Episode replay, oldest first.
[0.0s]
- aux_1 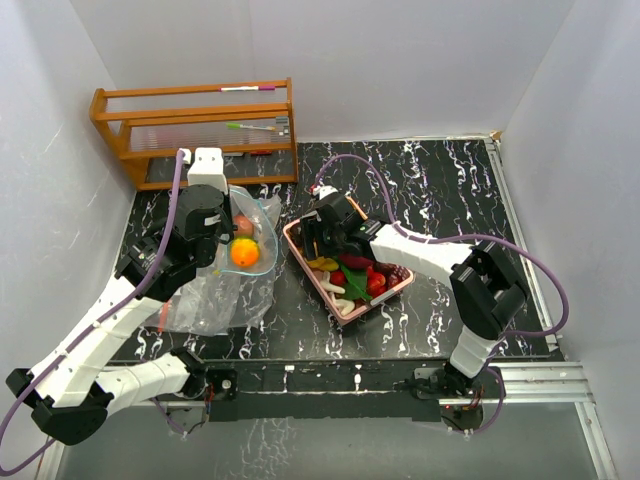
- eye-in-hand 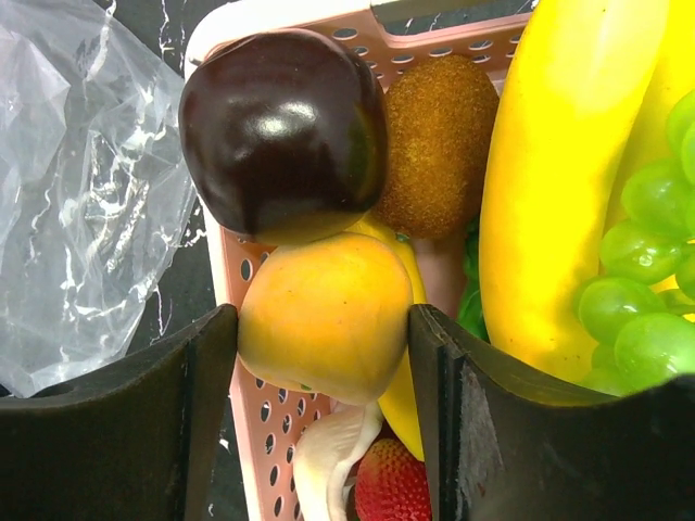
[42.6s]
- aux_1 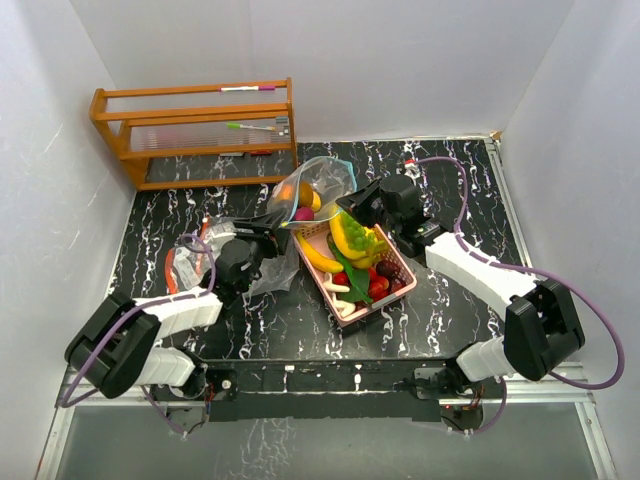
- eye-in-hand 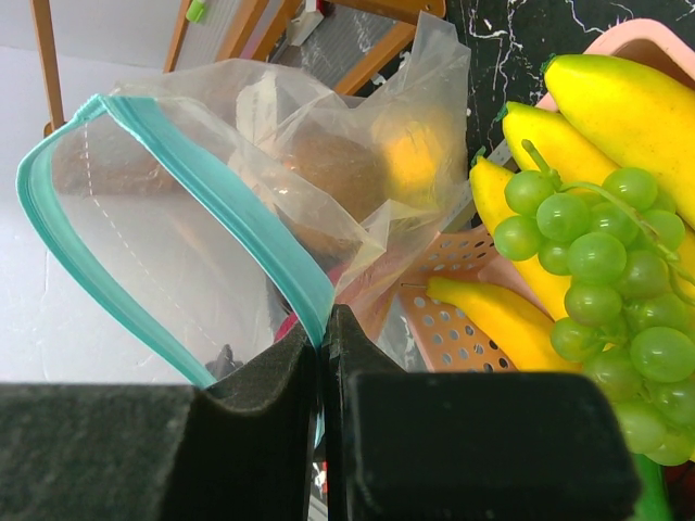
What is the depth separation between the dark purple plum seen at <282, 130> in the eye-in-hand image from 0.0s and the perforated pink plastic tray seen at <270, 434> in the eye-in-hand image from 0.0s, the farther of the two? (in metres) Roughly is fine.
0.07
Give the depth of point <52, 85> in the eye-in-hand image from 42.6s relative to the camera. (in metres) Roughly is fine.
0.36
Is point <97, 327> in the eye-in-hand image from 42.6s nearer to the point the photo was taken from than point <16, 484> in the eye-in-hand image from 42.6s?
no
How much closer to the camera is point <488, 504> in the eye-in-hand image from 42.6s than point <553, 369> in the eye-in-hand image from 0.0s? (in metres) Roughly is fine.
0.10
